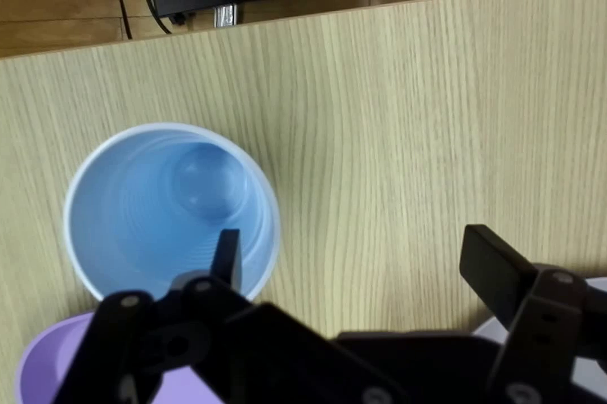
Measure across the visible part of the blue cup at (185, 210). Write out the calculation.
Physical size ~ 9.5 cm
Opposite edges: (64, 211), (278, 210)
Apparent size = sqrt((278 - 64)**2 + (211 - 210)**2) = 214 px
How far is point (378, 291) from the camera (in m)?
0.31
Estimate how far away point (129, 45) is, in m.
0.27
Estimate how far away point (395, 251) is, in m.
0.31
